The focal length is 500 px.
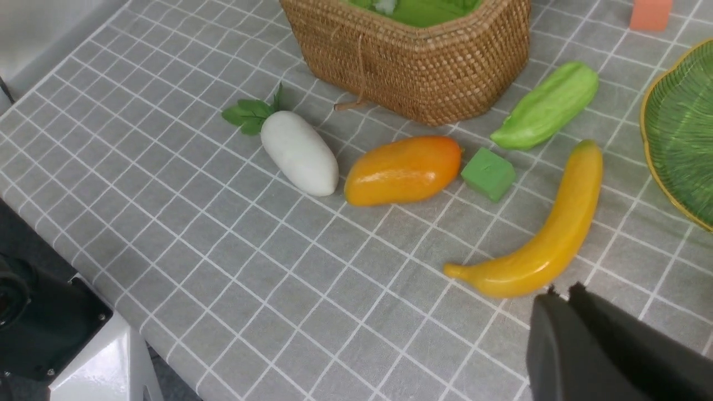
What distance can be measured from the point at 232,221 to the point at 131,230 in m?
0.13

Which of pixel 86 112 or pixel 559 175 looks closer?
pixel 559 175

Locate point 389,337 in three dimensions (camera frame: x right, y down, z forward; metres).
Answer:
(0.020, 0.117, 0.462)

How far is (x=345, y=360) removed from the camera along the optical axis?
1.511ft

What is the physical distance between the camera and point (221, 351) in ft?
1.63

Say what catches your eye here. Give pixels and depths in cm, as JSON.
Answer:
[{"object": "banana", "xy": [546, 239], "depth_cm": 43.3}]

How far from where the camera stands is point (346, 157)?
1.903 feet

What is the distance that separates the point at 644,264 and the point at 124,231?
558mm

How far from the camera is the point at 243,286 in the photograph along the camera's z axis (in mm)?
528

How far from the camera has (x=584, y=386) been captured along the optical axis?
78mm

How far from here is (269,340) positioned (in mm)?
490

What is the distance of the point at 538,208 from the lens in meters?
0.49

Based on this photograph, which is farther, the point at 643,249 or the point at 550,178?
the point at 550,178

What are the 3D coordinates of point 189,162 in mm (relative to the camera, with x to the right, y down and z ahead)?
(-225, -59, 642)

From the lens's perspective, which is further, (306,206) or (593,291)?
(306,206)

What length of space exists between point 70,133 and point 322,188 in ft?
1.43

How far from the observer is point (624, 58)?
21.59 inches

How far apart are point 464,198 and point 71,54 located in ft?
2.39
